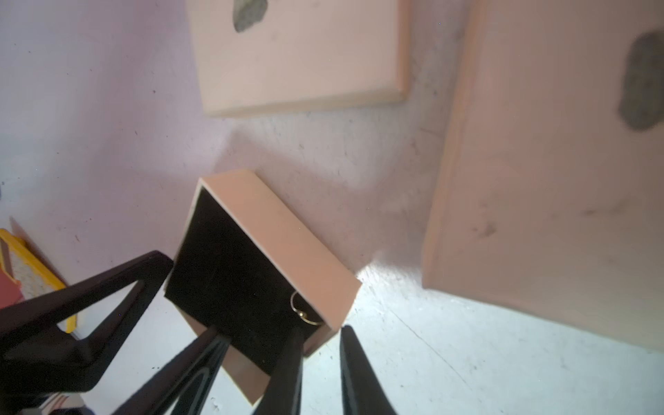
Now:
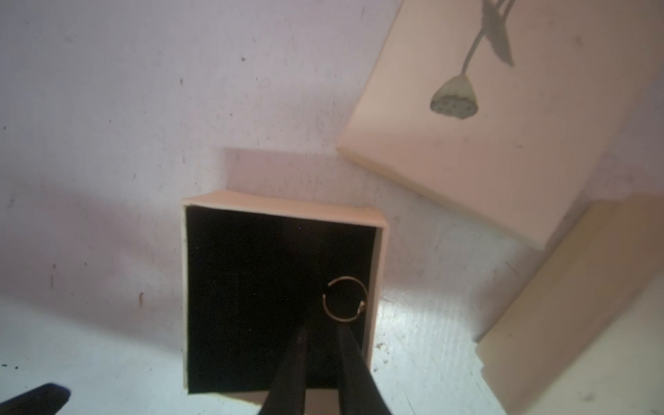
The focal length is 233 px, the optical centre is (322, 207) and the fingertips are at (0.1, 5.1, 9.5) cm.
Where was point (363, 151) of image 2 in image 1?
[217, 105]
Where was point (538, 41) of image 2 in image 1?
out of view
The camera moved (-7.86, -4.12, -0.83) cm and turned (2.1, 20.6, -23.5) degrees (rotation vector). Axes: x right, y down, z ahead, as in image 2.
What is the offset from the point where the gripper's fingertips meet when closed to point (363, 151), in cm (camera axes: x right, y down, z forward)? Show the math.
In image 1: (217, 105)
Lens distortion: small
Corrected for the turn = (217, 105) rotated by (-2.1, -20.6, 23.5) degrees = (163, 34)
Parallax in x = 163 - 363 = -200 px
Pixels from centre = 163 - 322 = -159 px
Depth = (focal length * move right - pixels from centre * move ahead) / parallax = (233 * (-7.86) - (-159) * (-0.83)) / (-200) = (-1831.38 - 131.97) / (-200) = -1963.35 / (-200) = 9.8 cm
Right of the camera: about 1.7 cm
Down from the camera: about -2.2 cm
Offset = (right, down, depth) - fingertips = (1.7, -2.2, 9.8) - (0.1, 5.1, 9.5) = (1.6, -7.3, 0.3) cm
Between the fingers? no
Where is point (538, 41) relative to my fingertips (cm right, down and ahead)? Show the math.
In image 1: out of view, so can't triangulate
Depth: about 8.4 cm
Right of the camera: about 7.8 cm
Down from the camera: about -5.6 cm
Offset = (right, down, depth) - fingertips = (7.8, -5.6, 8.4) - (0.1, 5.1, 9.5) = (7.7, -10.7, -1.1) cm
Between the fingers? no
